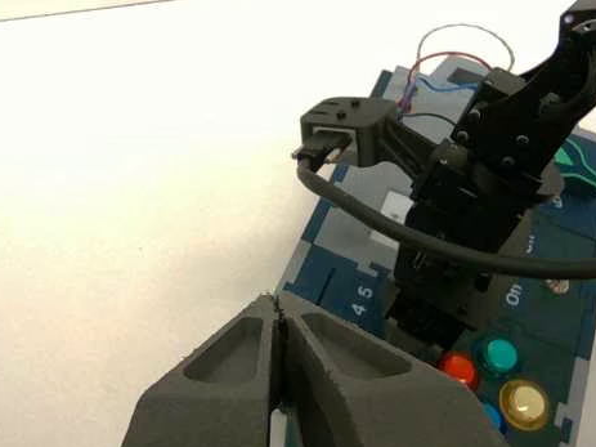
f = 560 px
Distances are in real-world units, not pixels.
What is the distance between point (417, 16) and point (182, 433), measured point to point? 70.6 cm.
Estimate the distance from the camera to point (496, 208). 29.5 cm.
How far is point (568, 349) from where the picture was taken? 41.2 cm.
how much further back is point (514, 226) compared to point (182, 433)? 22.6 cm.
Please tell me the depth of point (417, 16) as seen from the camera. 69.9 cm.
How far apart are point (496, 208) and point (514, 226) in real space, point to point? 1.4 cm.
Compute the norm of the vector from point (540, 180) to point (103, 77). 49.1 cm.
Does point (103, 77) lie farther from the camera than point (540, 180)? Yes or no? Yes.
